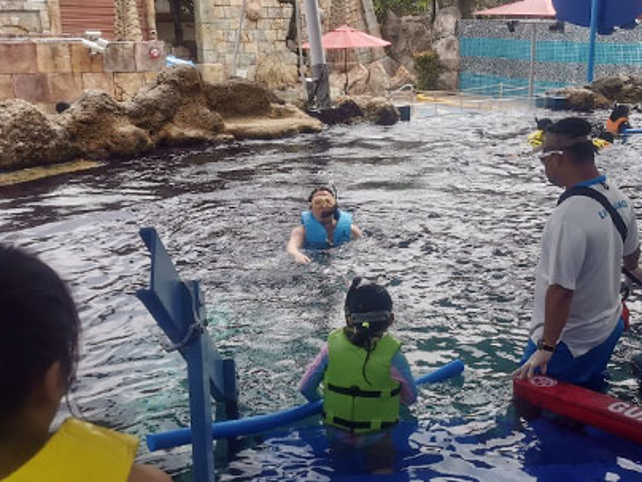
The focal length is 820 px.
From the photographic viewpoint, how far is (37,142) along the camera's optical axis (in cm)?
1287

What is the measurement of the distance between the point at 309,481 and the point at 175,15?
79.9 feet

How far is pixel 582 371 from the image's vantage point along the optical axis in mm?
4272

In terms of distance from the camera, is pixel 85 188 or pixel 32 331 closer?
pixel 32 331

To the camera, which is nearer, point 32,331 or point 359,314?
point 32,331

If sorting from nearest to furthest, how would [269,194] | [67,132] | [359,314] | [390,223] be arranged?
[359,314] → [390,223] → [269,194] → [67,132]

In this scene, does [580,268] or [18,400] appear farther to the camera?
[580,268]

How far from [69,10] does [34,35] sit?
3540mm

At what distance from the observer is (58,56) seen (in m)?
16.3

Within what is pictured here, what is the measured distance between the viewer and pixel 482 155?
13.7 metres

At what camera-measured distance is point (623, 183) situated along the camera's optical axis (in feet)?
36.2

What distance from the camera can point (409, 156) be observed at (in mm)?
13752

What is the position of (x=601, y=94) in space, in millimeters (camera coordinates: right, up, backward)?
(6627, 3456, -19208)

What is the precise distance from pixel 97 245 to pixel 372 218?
3.02m

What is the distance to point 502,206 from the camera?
9917 millimetres

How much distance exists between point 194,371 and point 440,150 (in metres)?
11.9

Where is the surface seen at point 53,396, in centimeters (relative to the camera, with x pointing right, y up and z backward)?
(-44, -26, -138)

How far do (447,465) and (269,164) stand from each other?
381 inches

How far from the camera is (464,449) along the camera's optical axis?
4.03 m

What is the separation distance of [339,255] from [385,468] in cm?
406

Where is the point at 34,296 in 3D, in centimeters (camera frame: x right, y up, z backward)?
(-44, -9, -130)

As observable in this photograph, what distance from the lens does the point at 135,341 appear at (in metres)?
5.92

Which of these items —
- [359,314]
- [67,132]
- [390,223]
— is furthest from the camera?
[67,132]
